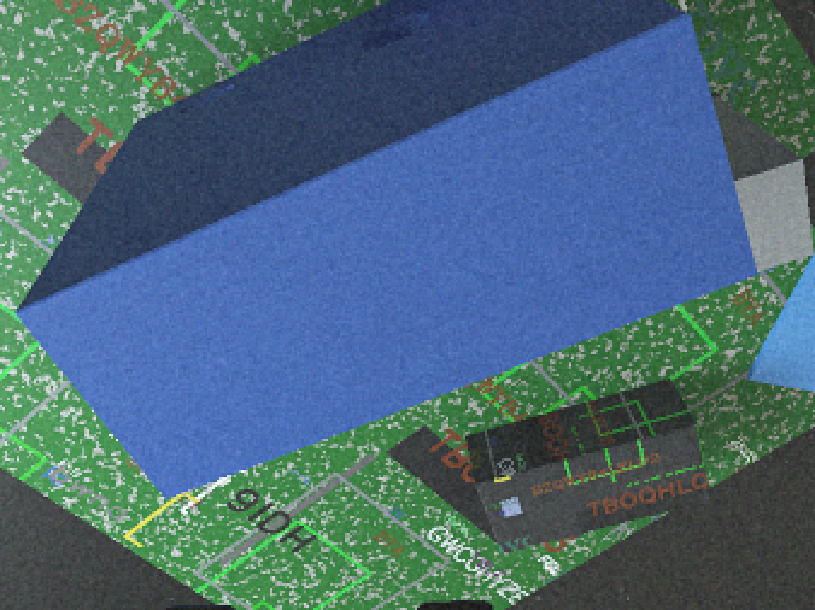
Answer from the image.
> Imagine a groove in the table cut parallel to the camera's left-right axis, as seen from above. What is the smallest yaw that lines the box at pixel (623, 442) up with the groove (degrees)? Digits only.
17
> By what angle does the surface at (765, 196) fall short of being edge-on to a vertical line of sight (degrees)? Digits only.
90
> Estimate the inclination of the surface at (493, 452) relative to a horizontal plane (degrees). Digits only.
90
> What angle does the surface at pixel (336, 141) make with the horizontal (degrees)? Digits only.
90
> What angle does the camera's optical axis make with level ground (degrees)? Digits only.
57
